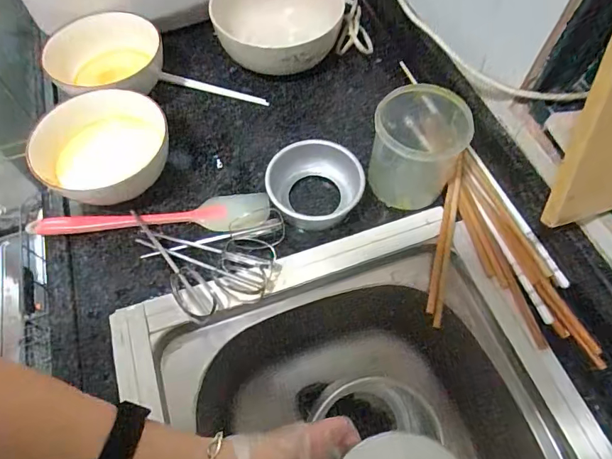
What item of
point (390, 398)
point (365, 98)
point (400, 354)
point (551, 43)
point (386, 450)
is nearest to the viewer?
point (386, 450)

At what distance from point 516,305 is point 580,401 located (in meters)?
0.103

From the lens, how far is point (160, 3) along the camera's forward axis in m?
0.696

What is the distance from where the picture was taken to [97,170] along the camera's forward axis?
0.597 m

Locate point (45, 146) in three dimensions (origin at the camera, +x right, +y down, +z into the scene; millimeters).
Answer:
(-338, -108, 556)

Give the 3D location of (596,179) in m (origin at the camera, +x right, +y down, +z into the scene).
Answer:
(0.234, -0.040, 0.346)

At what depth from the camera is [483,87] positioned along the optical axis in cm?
49.6

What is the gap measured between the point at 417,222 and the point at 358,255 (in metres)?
0.085

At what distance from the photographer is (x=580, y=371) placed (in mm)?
426

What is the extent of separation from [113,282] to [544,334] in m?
0.465

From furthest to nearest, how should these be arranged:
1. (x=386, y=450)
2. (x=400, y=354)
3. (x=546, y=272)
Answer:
1. (x=400, y=354)
2. (x=546, y=272)
3. (x=386, y=450)

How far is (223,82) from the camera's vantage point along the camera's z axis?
63.2 cm

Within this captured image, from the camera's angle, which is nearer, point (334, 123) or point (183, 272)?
point (183, 272)

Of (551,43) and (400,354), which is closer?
(551,43)

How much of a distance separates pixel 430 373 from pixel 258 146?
1.243 feet

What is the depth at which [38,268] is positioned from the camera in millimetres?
987

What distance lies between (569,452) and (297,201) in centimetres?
37.7

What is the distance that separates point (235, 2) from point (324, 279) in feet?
1.431

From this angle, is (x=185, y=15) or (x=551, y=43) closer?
(x=551, y=43)

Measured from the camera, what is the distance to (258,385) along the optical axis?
57.3 centimetres

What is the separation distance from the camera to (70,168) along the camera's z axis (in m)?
0.588

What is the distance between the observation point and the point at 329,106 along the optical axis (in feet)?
2.025

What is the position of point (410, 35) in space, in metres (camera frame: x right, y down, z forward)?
(0.146, -0.271, 0.602)
